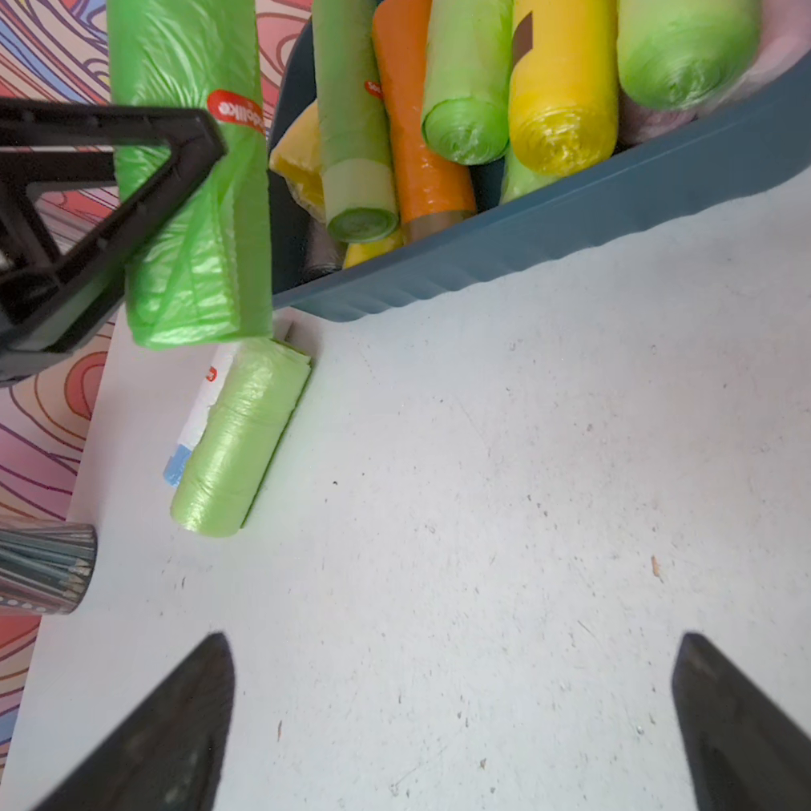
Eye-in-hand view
Operator: From fingertips to the pale green roll at column 266, row 379, what's the distance, in mm?
Robot: 310
Operator: Are the gripper and the paler green roll at column 464, row 78 aligned to within 40 millimeters? Reply YES or NO.
Robot: NO.
Operator: if the hand moves 110 millimeters straight ahead, does it still fall short of the paler green roll at column 464, row 78
Reply YES or NO.
Robot: YES.
Operator: From the tips of the fingers, how far is it to the crowded teal storage box at column 731, row 155, in mm?
Robot: 184
